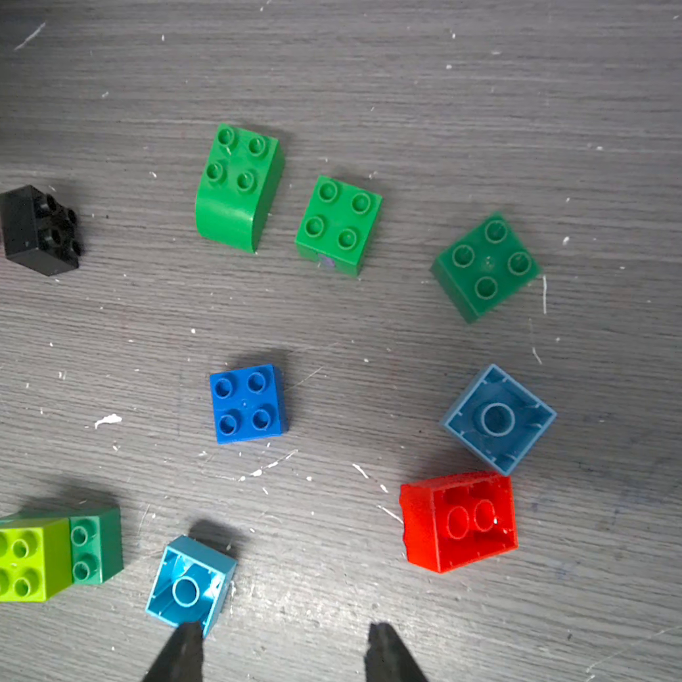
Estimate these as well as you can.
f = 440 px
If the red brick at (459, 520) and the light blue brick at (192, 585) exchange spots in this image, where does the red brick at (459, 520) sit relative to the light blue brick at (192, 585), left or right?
Left.

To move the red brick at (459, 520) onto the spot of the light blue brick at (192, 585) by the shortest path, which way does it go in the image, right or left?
Left.

